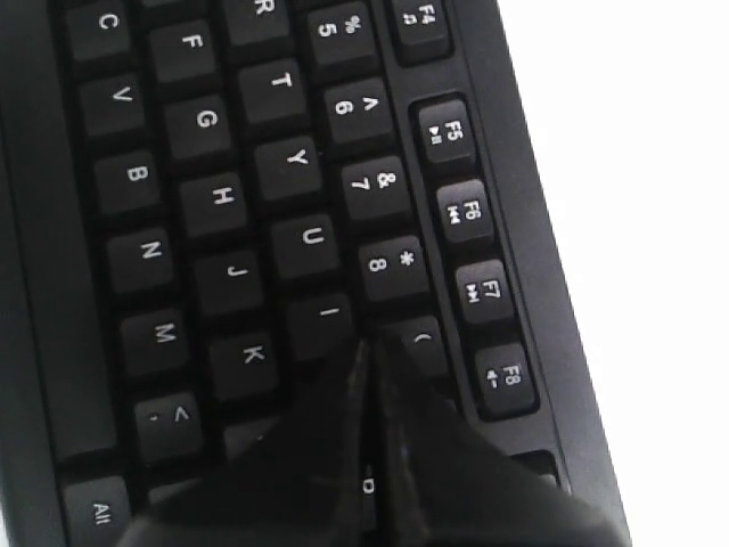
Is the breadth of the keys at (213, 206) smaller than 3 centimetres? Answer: Yes
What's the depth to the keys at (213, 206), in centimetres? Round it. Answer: The depth is 13 centimetres.
